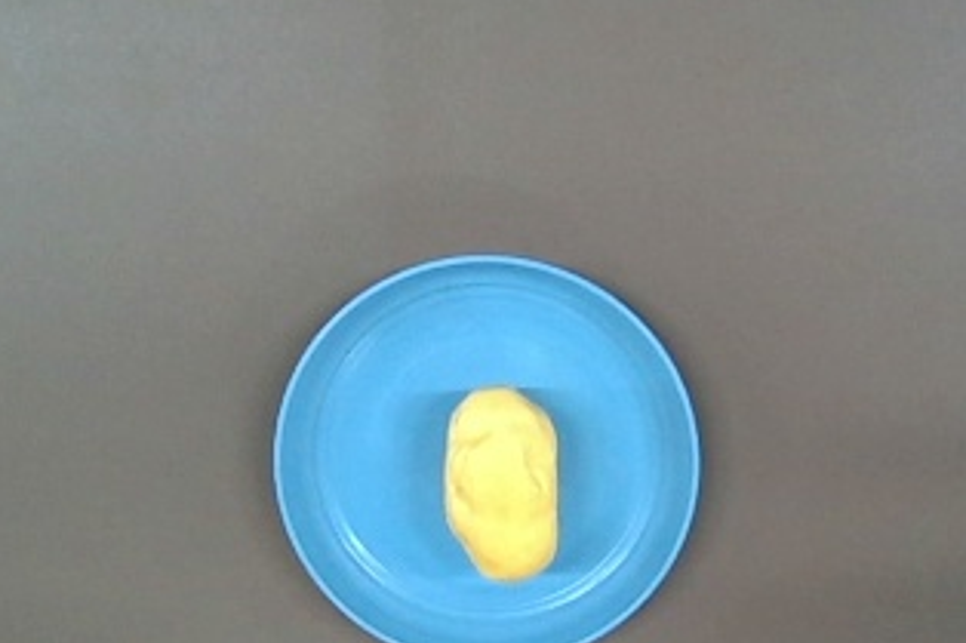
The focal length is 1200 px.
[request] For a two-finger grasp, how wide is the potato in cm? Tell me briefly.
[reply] The potato: about 5.1 centimetres.
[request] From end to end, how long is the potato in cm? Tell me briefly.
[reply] It's 8.6 centimetres long.
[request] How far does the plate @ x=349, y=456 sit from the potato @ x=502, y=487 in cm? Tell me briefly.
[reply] Roughly 9.0 centimetres in a straight line.
